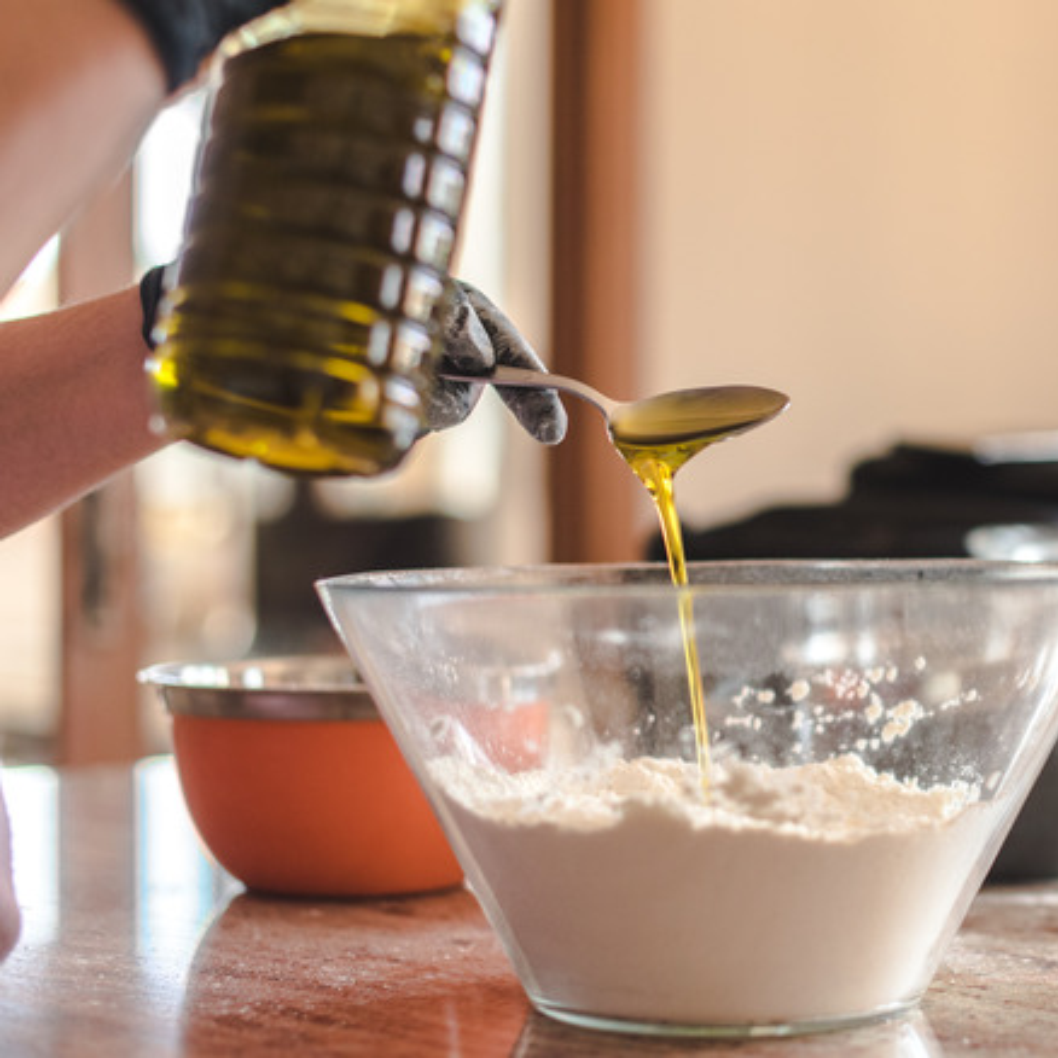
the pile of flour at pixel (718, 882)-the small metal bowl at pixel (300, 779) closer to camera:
the pile of flour
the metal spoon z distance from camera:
94.0 cm
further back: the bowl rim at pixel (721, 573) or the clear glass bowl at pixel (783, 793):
the bowl rim
